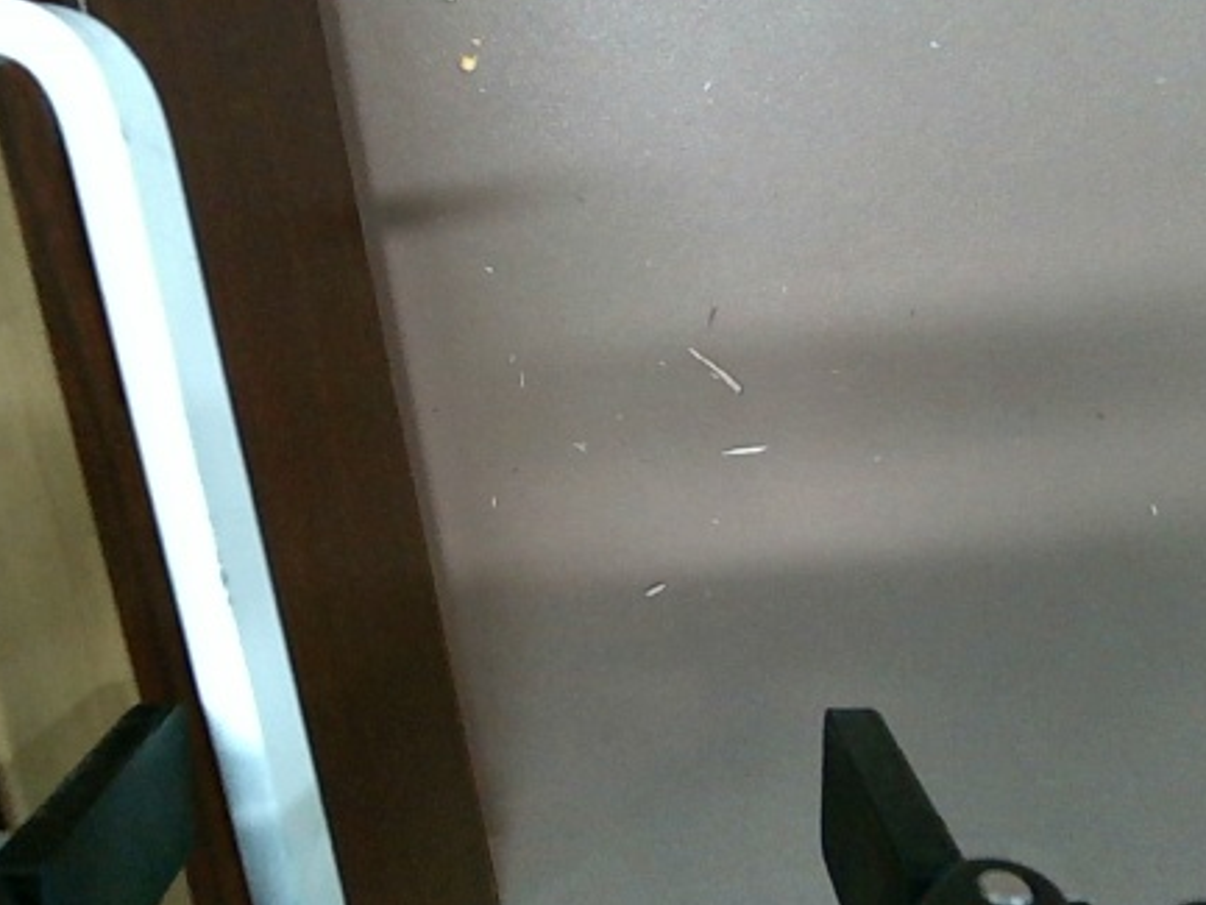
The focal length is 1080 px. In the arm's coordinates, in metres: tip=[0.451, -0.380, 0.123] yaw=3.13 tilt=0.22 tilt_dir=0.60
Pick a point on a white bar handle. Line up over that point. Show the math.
White bar handle: at (98, 90)
Spot straight below the gripper: (623, 454)
Gap right in the picture ≈ -0.042 m
Gap up in the picture ≈ 0.098 m
Picture right, in the arm's axes = (cos(yaw), sin(yaw)) = (cos(3.13), sin(3.13)) = (-1.000, 0.012)
Picture up, in the arm's axes = (-sin(yaw), cos(yaw)) = (-0.012, -1.000)
Move = gap right × picture right + gap up × picture up = -0.042 × (-1.000, 0.012) + 0.098 × (-0.012, -1.000) = (0.041, -0.099) m
New position = tip + move = (0.451, -0.380) + (0.041, -0.099) = (0.492, -0.479) m
Distance to move = √(0.041² + (-0.099)²) = 0.107 m
Lined up before the move (within 0.02 m)? 0.107 ≥ 0.02, so no
